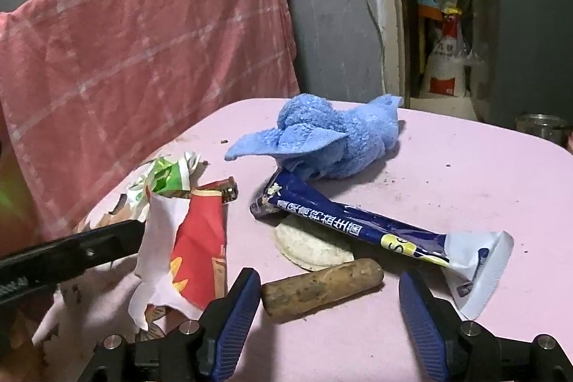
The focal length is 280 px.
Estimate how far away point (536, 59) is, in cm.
70.3
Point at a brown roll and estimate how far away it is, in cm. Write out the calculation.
Pixel: (295, 295)
Edge pixels: (318, 271), (327, 304)
Size in the image = sqrt((327 - 318)^2 + (304 - 271)^2) = 34 px
True size ≈ 1.6 cm
Distance from the camera = focal length * true size / size in the image = 280 * 1.6 / 34 = 13.2 cm
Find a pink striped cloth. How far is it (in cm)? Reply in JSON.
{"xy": [108, 64], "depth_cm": 22.5}
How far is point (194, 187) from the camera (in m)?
0.218
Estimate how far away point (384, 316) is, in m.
0.123
